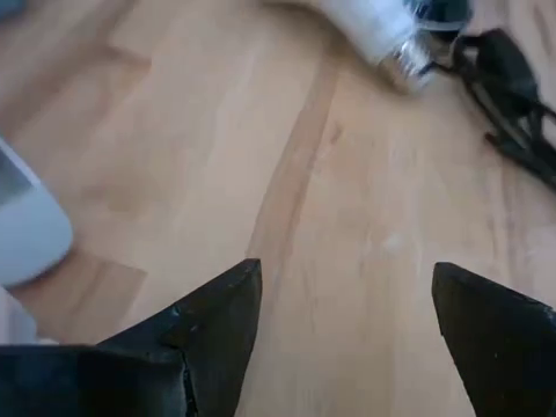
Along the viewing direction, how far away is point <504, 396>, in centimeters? Roughly 6.8 centimeters.
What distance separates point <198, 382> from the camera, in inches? Looks like 2.6 inches.
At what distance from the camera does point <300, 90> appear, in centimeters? Depth: 21.0 centimeters.
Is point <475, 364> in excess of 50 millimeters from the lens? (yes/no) Yes.
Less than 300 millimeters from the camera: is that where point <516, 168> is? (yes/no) Yes.
